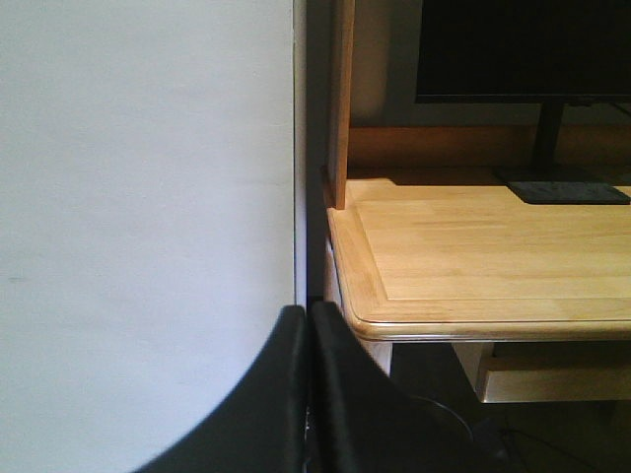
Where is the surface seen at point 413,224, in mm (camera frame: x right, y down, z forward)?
(158, 14, 715)

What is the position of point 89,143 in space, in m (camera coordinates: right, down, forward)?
(-0.316, -0.105, 0.719)

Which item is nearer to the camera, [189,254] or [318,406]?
[318,406]

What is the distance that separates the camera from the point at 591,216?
741mm

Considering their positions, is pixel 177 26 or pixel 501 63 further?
pixel 501 63

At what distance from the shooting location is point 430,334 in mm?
490

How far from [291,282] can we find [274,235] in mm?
93

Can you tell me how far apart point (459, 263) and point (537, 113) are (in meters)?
0.533

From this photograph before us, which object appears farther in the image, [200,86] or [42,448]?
[42,448]

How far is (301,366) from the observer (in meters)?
0.089

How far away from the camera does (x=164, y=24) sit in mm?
656

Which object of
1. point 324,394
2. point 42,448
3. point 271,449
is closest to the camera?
point 271,449

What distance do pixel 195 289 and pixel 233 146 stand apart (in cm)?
25.9

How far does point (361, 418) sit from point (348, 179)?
0.841 m

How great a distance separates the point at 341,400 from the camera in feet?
0.252

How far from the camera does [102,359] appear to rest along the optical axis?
0.869 meters

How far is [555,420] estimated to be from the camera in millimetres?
1259

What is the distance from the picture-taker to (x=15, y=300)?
2.695 ft

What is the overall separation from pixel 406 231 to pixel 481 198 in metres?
0.196

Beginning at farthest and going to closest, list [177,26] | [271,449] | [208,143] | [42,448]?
[42,448] → [208,143] → [177,26] → [271,449]

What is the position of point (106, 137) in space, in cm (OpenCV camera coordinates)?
(-28.9, -11.3, 71.6)

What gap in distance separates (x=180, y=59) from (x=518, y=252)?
1.697ft

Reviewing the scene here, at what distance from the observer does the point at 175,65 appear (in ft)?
2.222
